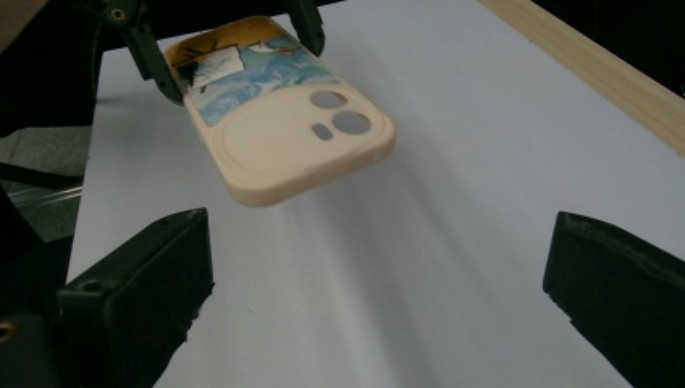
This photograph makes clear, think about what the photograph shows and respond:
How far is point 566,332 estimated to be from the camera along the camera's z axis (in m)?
0.217

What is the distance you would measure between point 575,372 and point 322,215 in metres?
0.195

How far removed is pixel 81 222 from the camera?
311mm

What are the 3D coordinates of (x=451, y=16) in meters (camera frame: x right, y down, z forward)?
(0.144, -0.233, 0.460)

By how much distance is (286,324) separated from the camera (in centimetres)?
23.7

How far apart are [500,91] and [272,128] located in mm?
289

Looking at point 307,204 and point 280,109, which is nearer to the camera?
point 280,109

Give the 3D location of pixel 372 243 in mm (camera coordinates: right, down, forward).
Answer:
(23, 38, 268)

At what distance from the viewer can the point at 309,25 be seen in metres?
0.205

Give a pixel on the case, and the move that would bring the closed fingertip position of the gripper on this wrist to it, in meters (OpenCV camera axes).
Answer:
(299, 128), offset (-0.028, -0.036, 0.047)

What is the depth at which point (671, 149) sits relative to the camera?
294mm

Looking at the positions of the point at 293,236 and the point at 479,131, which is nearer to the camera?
the point at 293,236

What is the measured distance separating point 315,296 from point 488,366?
117 millimetres

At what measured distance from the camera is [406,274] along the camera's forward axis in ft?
0.820

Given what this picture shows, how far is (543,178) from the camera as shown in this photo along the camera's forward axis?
28.9cm

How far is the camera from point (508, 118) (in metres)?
0.335

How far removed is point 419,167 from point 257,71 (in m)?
0.170

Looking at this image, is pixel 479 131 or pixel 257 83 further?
pixel 479 131

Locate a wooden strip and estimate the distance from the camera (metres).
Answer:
[596,68], 0.368 metres
